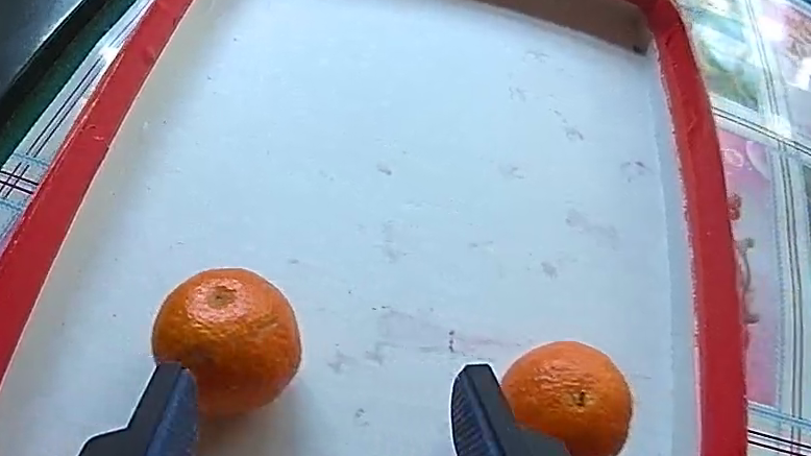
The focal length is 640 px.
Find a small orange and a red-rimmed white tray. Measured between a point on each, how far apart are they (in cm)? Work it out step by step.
Small orange: at (224, 324), depth ≈ 14.4 cm
Red-rimmed white tray: at (438, 121), depth ≈ 22.7 cm
Gap across the image ≈ 8.6 cm
Depth gap = 22.7 - 14.4 = 8.3 cm
Distance = √(gap across the image² + depth gap²) = √(8.6² + 8.3²) = 12.0 cm
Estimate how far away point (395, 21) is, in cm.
25.6
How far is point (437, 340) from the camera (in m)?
0.181
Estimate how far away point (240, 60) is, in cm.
23.6
